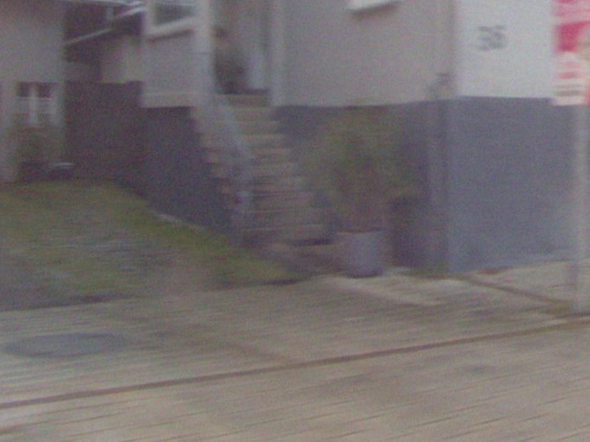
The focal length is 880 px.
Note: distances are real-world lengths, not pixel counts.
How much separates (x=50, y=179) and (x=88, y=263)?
9967 mm

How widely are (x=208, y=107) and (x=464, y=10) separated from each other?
494 centimetres

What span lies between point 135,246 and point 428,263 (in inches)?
168

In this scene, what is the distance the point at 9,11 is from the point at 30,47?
32.7 inches

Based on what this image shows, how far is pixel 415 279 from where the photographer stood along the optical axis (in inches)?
324

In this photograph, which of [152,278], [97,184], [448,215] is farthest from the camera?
[97,184]

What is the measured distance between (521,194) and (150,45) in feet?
26.1

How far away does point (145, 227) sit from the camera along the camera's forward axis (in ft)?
43.0

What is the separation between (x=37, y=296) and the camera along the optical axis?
8.91 m

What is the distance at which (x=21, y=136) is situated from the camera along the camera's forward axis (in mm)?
20361

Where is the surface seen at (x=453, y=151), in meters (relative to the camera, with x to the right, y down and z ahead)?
(1.54, -0.64, 8.43)

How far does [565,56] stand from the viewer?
6575 mm

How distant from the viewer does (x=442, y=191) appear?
8.49m

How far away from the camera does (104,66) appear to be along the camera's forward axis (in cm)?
2201

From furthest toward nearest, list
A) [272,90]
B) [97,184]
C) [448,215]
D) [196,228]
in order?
1. [97,184]
2. [272,90]
3. [196,228]
4. [448,215]

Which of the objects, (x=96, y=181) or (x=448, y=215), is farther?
(x=96, y=181)

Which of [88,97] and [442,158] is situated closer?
[442,158]

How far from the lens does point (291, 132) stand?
41.5ft

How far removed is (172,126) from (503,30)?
6.70 meters

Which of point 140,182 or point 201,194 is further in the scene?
point 140,182

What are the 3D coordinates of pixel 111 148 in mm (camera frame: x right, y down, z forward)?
(-3560, -1432, 18544)

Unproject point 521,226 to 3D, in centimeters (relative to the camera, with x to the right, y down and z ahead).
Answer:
(229, 7, 875)

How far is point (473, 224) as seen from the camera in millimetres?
8489
